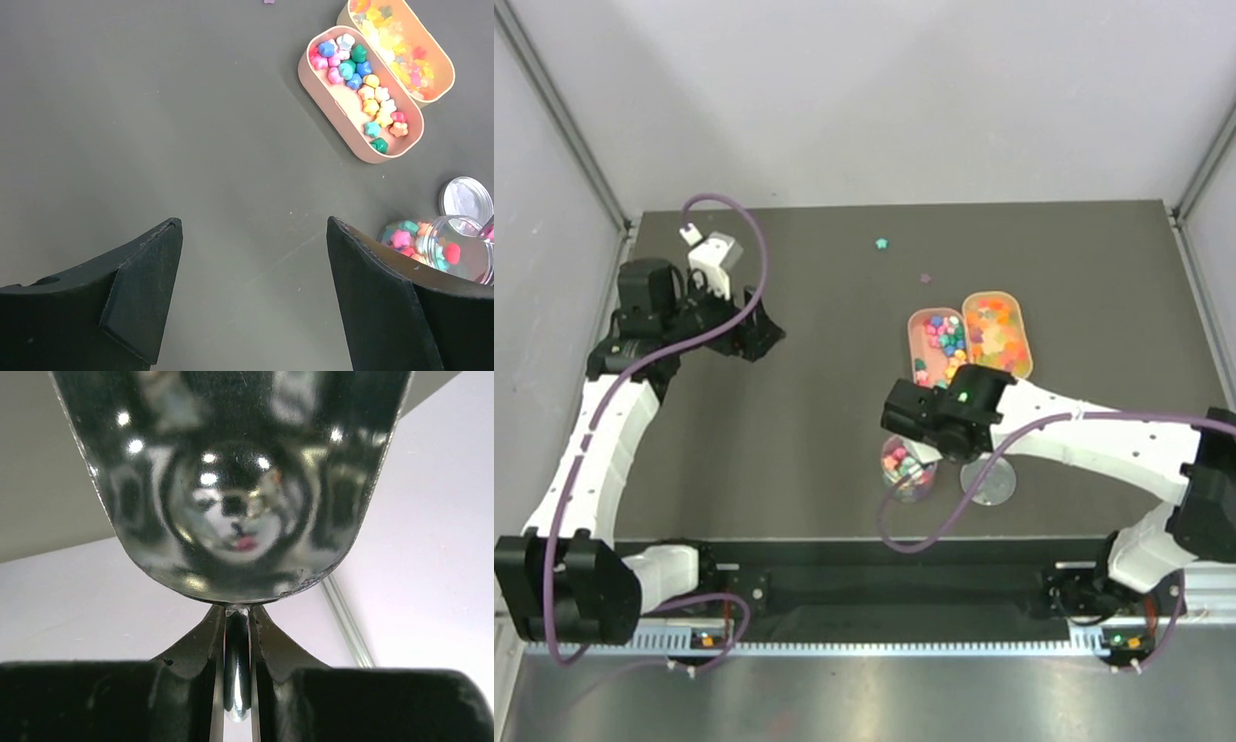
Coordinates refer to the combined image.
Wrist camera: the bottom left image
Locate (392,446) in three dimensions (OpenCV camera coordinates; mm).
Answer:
(288, -223, 593)

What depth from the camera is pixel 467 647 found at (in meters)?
0.59

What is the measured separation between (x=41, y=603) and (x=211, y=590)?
51.6 centimetres

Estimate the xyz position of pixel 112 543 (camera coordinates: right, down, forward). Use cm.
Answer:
(-25.1, -2.9, 56.2)

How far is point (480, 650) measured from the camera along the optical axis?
0.57 meters

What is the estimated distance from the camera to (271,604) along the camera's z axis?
2.287 ft

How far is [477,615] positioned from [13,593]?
0.81 metres

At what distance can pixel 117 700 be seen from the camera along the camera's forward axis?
0.03 m

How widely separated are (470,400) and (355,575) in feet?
1.34

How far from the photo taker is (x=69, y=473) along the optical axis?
1.011 feet

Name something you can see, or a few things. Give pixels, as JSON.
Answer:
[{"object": "metal scoop", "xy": [231, 487]}]

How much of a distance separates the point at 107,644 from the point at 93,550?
0.551 ft

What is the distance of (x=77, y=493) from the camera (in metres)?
0.35

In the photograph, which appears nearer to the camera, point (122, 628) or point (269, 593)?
point (269, 593)

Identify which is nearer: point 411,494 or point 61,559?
point 61,559

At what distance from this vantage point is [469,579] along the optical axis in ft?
1.82

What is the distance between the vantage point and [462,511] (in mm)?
533

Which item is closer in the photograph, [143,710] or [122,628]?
[143,710]
